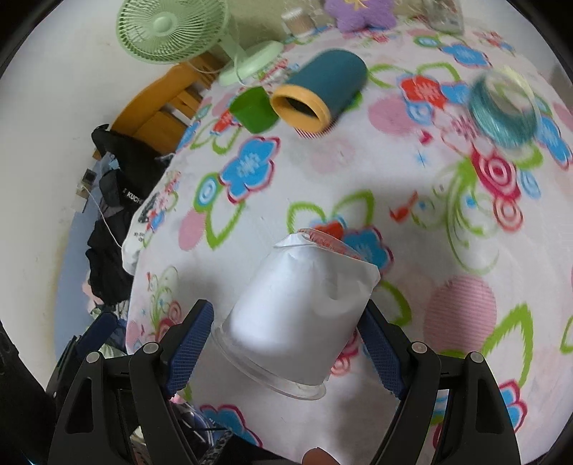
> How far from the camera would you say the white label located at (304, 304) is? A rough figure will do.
~91 mm.
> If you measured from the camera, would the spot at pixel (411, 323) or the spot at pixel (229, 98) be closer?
The spot at pixel (411, 323).
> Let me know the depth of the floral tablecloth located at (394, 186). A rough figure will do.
~156 mm.
